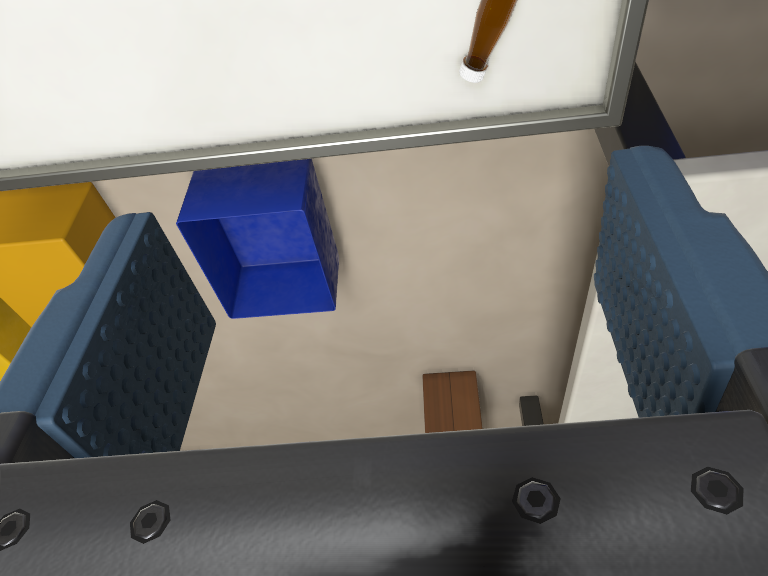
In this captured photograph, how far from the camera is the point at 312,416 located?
3277mm

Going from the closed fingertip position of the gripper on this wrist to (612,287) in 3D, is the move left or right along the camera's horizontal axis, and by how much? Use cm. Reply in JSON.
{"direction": "right", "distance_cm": 4.8}

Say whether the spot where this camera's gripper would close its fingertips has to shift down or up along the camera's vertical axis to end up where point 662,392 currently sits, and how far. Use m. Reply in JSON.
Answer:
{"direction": "down", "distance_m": 0.026}

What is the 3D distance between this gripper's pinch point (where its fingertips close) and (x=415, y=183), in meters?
1.86

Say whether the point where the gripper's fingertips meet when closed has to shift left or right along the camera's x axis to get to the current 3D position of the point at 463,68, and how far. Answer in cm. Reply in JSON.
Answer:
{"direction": "right", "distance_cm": 10.6}

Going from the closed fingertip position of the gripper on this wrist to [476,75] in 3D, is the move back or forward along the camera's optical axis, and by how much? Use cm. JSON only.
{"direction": "forward", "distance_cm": 63.1}

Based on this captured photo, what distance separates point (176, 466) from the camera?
2.76 inches

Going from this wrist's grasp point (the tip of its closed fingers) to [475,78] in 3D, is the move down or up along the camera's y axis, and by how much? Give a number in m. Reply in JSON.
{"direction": "up", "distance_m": 0.270}

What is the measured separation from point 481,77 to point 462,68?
0.03 meters

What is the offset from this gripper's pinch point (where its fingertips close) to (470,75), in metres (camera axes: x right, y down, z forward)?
(0.115, -0.273, 0.632)

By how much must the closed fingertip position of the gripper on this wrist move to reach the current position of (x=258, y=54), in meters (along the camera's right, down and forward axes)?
(-0.170, -0.306, 0.645)

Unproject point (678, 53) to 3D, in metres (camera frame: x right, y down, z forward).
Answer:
(0.816, -0.650, 1.593)

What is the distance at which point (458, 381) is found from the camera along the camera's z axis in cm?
285.0

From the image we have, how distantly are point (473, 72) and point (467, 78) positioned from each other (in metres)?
0.01

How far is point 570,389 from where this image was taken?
1512 millimetres

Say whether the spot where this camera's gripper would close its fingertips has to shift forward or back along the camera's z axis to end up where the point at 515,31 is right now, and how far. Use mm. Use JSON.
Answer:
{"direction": "forward", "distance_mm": 620}

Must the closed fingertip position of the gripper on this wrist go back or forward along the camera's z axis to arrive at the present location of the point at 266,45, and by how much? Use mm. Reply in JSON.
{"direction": "forward", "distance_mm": 635}

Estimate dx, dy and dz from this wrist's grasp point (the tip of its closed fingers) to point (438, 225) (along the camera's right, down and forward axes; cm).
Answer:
(20.0, -22.0, 197.5)

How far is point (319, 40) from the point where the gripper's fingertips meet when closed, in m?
0.71
